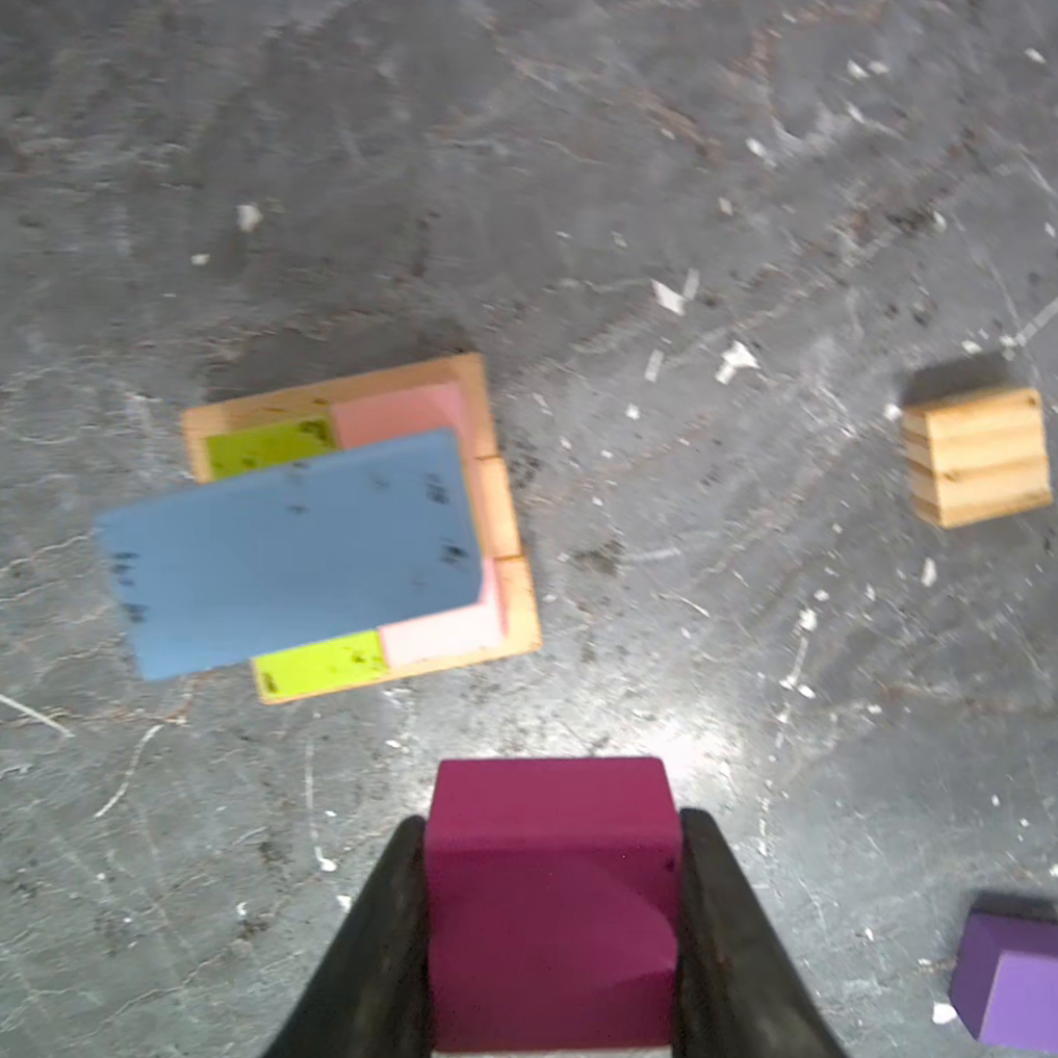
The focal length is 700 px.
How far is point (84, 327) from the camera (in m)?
0.183
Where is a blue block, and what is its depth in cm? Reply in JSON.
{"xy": [271, 560], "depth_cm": 11.6}
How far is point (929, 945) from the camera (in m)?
0.217
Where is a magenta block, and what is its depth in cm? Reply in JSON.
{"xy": [555, 842], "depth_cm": 8.0}
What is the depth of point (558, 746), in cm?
20.3
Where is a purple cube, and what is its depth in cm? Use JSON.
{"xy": [1020, 988], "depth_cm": 20.3}
